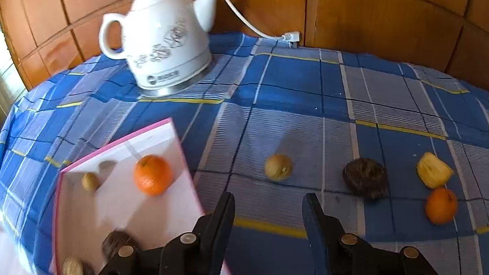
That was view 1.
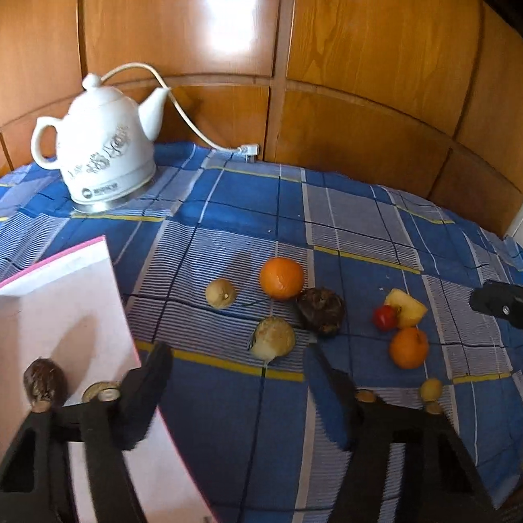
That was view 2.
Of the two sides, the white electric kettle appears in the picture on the left.
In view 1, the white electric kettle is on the left.
